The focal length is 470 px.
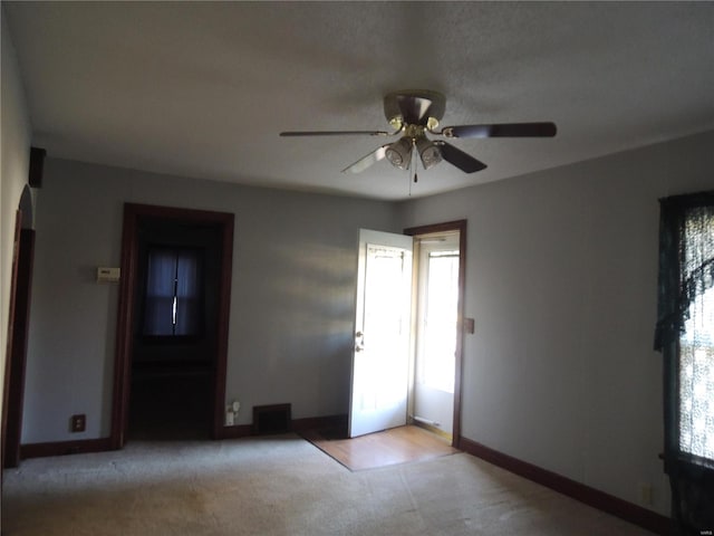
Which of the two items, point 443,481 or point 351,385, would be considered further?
point 351,385

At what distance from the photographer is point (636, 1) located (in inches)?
60.9

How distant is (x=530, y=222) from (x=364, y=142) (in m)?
1.57

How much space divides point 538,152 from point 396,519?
257 centimetres

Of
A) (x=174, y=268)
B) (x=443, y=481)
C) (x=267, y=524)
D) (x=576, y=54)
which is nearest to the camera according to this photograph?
(x=576, y=54)

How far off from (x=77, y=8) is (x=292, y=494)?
2.97m

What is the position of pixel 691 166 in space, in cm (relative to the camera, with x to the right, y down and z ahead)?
(197, -60, 278)

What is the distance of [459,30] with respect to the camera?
1.77m

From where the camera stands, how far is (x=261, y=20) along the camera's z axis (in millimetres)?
1739

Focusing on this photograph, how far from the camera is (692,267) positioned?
2.69 m

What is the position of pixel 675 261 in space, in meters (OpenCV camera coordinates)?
(1.87, -0.04, 2.76)

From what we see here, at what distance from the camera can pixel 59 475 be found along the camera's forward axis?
3387 mm

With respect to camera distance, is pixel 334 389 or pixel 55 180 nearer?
pixel 55 180

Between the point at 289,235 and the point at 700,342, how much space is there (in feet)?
11.3

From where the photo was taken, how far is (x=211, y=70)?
2.15 m

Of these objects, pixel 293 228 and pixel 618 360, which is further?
pixel 293 228

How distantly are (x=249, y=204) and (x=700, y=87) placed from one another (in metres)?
3.58

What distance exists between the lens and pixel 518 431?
12.2 ft

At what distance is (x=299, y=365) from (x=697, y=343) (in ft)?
10.9

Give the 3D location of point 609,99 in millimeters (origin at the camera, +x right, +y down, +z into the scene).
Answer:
(1247, -829, 2322)

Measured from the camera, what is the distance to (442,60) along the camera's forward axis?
78.0 inches

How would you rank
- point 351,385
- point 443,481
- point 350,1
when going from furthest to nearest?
point 351,385
point 443,481
point 350,1

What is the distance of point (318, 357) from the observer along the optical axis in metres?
4.87
